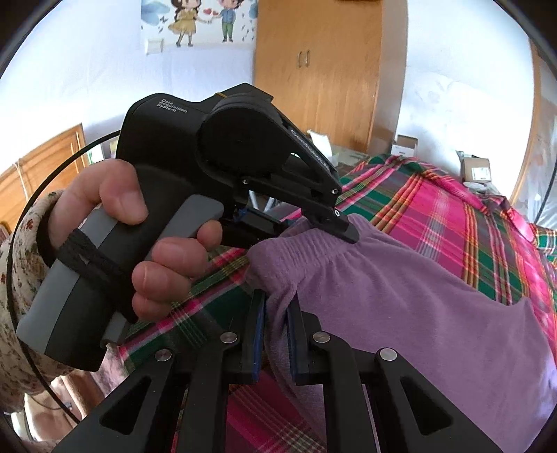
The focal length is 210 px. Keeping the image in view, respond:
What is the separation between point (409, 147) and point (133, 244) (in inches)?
59.44

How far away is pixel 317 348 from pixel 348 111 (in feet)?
3.53

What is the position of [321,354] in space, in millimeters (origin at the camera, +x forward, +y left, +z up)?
(69, -16, -42)

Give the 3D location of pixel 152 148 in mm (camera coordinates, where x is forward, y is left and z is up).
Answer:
(79, 57, 41)

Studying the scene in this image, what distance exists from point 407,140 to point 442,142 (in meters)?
0.26

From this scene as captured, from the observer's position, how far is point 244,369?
63 mm

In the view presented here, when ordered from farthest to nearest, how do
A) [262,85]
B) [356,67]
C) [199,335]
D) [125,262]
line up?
[262,85]
[356,67]
[199,335]
[125,262]

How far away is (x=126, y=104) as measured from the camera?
69.7 centimetres

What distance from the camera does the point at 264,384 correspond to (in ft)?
0.38

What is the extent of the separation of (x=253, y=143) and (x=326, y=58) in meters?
1.09

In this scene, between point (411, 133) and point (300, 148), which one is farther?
point (411, 133)

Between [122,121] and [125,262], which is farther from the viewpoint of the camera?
[122,121]

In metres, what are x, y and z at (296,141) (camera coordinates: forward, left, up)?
(0.093, -0.009, 0.046)

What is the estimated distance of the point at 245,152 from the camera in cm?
9.3

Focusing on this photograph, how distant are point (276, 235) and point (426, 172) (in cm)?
45.5

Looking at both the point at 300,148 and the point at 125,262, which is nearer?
the point at 125,262

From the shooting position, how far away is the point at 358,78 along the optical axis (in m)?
0.73

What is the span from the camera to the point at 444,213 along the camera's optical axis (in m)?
0.29

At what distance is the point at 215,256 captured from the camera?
0.20 meters

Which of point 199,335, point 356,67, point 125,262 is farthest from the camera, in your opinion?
point 356,67

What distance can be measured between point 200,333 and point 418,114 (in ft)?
5.20

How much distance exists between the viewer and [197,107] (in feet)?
0.27

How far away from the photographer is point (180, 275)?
0.276ft
